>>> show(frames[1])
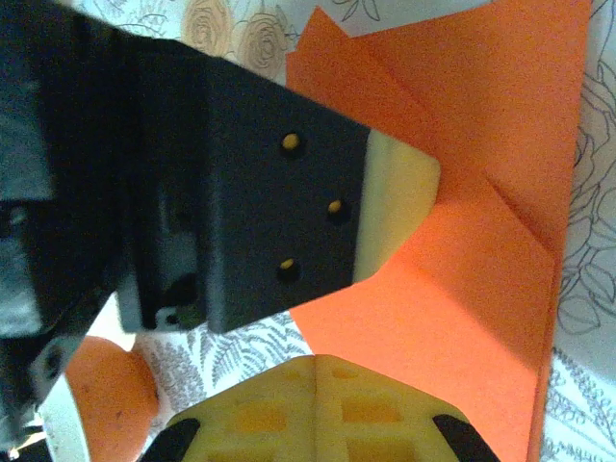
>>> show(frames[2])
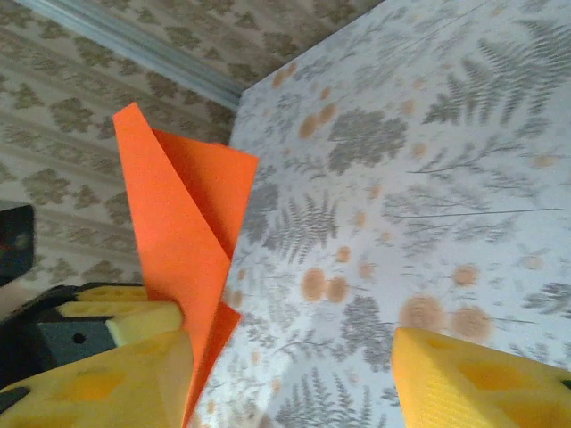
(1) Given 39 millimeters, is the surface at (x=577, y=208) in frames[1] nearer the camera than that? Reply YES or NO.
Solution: NO.
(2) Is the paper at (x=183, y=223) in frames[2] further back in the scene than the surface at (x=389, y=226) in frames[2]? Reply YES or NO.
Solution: NO.
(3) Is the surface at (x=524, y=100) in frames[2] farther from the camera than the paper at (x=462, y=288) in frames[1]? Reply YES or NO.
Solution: YES.
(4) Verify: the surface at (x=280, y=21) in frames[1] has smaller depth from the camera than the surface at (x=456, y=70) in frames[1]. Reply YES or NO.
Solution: NO.
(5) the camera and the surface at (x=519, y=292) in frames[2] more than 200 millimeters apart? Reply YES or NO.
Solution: YES.
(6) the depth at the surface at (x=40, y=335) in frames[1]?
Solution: 66 millimeters.
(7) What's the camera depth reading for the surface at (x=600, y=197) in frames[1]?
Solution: 85 millimeters.
